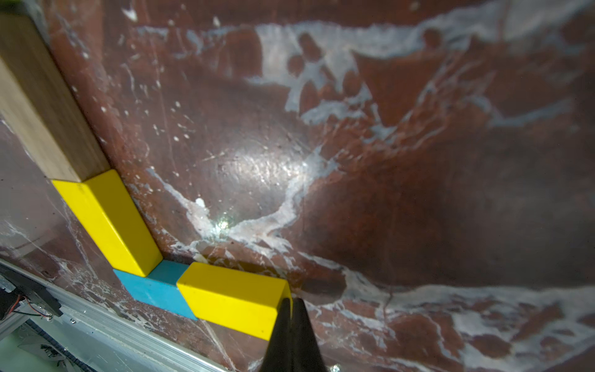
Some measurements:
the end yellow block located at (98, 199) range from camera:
4.0 inches
